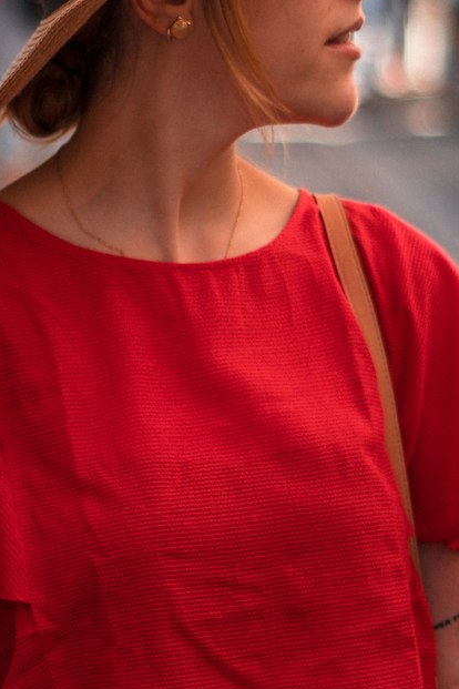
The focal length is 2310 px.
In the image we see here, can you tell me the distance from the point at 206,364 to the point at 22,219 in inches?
8.1

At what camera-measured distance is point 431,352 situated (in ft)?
6.68

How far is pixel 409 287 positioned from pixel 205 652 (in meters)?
0.40

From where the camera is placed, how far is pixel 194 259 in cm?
196

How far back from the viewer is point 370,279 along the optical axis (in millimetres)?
2015

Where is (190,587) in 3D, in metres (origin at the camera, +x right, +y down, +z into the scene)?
(-0.03, 0.19, 1.81)

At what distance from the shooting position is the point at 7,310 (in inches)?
73.3

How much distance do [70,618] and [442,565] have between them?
0.40 metres

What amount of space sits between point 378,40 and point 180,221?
77.6 ft

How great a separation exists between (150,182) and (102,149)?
6 cm

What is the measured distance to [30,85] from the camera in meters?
2.04

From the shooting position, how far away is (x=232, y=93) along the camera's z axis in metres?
1.98

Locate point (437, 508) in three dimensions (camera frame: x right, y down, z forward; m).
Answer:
(0.18, 0.14, 2.03)

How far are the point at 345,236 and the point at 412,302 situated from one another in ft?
0.27

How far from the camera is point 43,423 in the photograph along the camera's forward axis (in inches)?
72.5

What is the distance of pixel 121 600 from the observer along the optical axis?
5.92ft

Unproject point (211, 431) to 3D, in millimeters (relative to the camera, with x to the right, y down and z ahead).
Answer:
(-15, 69, 1859)

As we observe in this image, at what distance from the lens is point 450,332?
2.05m
